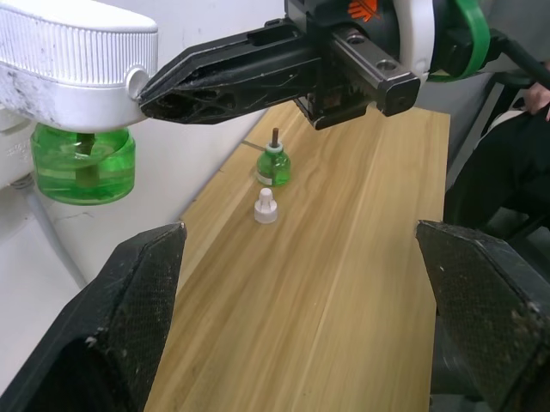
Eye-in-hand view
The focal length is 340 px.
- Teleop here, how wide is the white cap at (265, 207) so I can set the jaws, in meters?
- The white cap at (265, 207): about 0.025 m.
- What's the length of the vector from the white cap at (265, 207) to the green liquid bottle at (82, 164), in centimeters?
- 25.4 cm or so.
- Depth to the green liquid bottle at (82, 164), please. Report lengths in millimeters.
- Close to 140 mm.
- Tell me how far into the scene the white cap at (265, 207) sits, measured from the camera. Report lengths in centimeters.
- 38.3 cm.
